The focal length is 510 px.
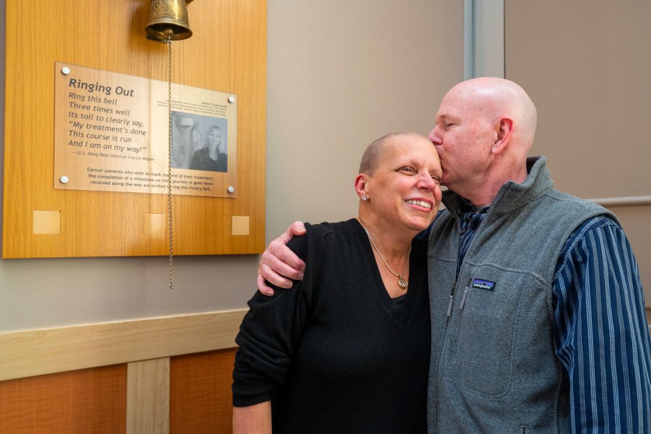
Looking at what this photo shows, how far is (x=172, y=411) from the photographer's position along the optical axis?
1580 mm

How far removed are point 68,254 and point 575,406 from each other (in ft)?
4.28

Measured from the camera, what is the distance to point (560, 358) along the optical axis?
3.68ft

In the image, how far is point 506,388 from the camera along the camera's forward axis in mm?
1135

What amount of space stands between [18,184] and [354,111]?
126cm

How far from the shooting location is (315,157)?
1.96m

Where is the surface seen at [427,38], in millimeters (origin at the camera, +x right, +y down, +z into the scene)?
(478, -841, 2402)

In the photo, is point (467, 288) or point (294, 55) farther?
point (294, 55)

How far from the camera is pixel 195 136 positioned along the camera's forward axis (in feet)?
5.31

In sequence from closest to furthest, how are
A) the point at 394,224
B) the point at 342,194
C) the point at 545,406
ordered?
the point at 545,406
the point at 394,224
the point at 342,194

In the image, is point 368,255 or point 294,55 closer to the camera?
point 368,255

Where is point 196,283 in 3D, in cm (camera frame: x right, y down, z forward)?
(-42, 22, 165)

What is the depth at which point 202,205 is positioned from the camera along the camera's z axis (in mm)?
1634

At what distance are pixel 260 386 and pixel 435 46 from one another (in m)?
1.84

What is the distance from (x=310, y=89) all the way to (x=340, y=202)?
1.49 feet

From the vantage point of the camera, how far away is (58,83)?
1375 mm

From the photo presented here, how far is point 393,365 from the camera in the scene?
4.26ft

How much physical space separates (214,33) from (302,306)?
962mm

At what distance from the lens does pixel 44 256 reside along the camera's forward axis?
4.43ft

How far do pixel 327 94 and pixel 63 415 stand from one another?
141 centimetres

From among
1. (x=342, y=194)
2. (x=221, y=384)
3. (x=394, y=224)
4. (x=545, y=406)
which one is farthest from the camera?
(x=342, y=194)

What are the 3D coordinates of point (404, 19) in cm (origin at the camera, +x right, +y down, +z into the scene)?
(35, -89, 230)

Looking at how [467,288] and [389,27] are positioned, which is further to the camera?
[389,27]
